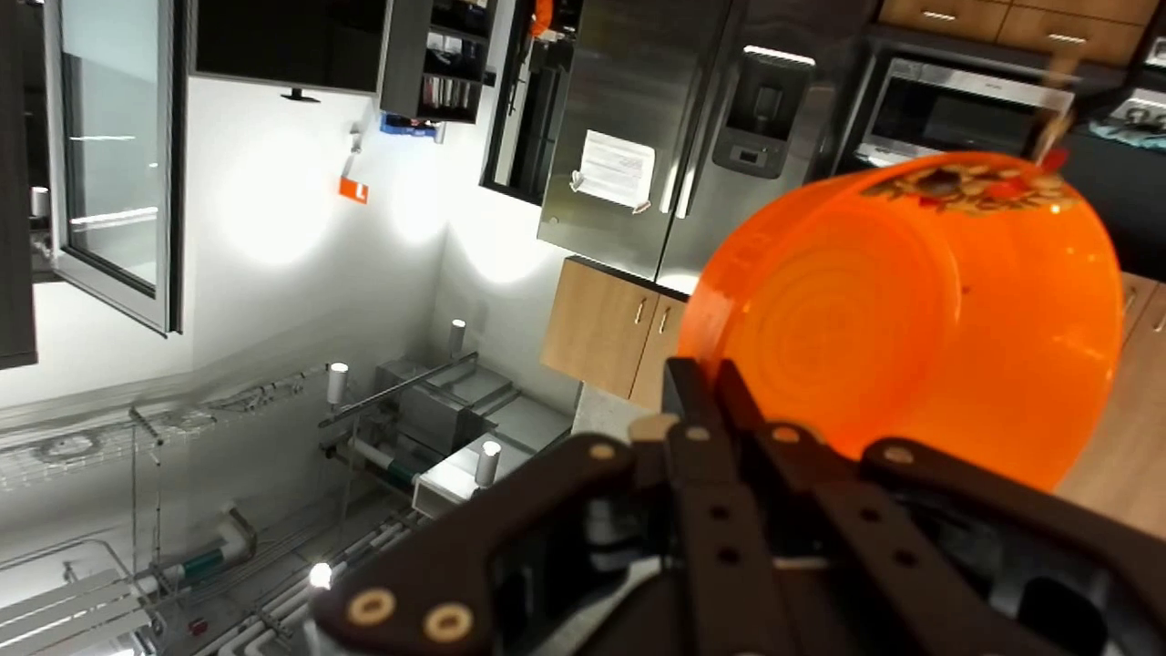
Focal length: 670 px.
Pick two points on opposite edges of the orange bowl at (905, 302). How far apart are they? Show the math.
True size: about 12.1 cm
Edge pixels: (705, 270), (1120, 338)
Size in the image = sqrt((1120 - 705)^2 + (338 - 270)^2) = 421 px
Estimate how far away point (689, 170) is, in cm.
234.9
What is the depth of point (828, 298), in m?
0.22
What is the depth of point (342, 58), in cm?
343.7
